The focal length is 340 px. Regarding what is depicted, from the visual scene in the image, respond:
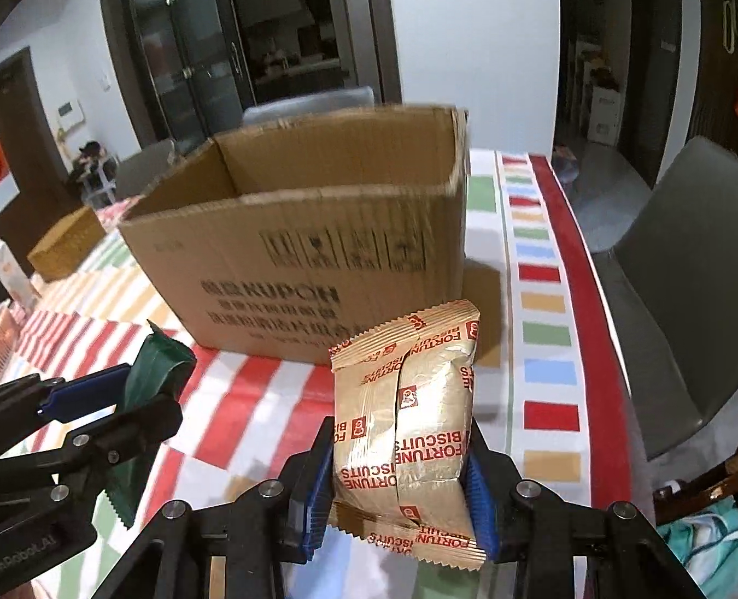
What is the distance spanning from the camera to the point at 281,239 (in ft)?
0.525

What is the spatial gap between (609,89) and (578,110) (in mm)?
577

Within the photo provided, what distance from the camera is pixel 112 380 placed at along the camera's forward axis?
13.1cm

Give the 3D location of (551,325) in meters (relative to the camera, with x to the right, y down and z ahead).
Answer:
(0.148, 0.018, 0.246)

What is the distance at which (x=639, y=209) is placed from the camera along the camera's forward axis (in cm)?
159.9

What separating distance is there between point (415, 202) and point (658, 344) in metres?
0.627

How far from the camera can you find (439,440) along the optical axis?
0.084 m

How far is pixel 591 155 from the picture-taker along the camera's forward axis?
7.339ft

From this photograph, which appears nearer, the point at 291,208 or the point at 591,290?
the point at 291,208

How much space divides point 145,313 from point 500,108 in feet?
4.153

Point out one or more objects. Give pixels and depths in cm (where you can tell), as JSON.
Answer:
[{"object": "green packet", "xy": [156, 366], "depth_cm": 12.1}, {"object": "woven basket", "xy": [66, 248]}, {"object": "cardboard box", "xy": [306, 265], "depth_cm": 17.0}]

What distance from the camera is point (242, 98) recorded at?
52.55 inches

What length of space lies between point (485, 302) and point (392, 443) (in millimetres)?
212

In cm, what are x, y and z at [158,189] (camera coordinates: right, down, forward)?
(-17.0, -9.2, 22.4)

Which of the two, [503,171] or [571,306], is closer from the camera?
[571,306]

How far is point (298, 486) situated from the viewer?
7.8 centimetres

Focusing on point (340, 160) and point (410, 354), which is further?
point (340, 160)

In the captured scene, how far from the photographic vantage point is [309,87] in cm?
286.6
